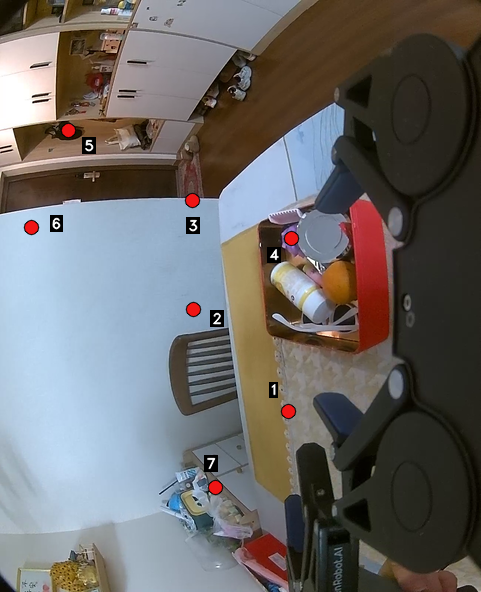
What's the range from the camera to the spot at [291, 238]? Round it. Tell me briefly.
Roughly 15 inches from the viewpoint.
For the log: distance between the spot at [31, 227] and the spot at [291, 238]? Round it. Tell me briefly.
I get 48 inches.
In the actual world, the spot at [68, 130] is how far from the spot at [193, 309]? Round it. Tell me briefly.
About 100 inches, straight-line.
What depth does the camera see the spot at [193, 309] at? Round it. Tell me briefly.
Its depth is about 53 inches.
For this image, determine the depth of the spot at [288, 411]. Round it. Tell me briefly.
Depth: 21 inches.
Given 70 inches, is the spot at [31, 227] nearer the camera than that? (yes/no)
Yes
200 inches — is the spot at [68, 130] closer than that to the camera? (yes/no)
Yes
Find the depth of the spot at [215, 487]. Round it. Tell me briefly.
Around 39 inches.
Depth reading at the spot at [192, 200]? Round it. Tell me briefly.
It's roughly 54 inches from the lens.
